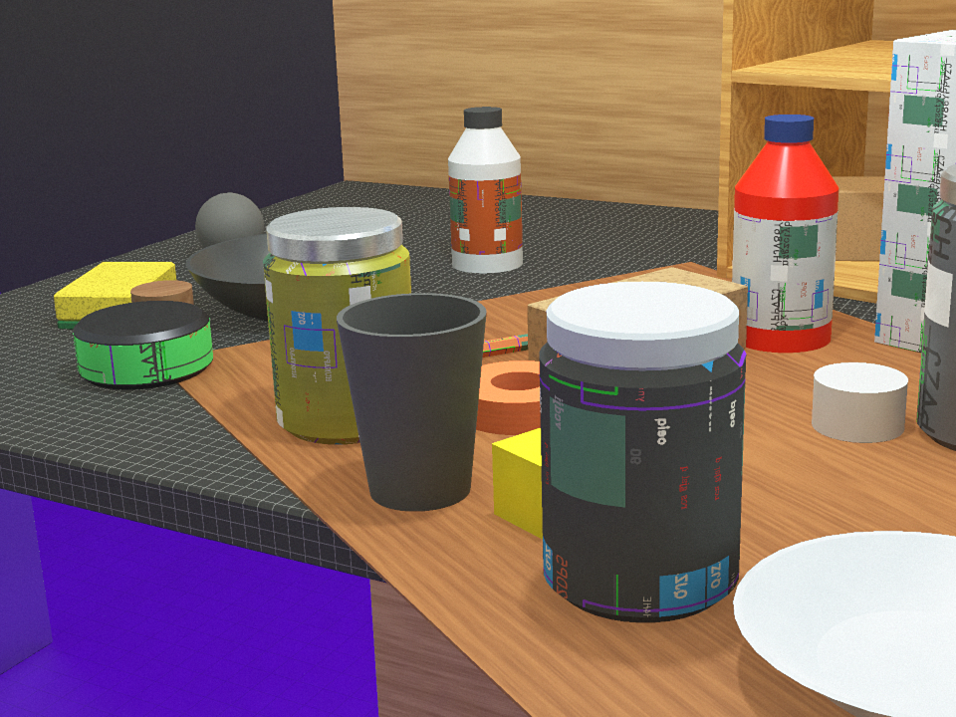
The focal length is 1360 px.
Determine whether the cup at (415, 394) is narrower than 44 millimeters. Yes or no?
no
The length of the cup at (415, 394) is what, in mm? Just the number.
110
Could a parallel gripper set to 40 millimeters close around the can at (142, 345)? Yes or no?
no
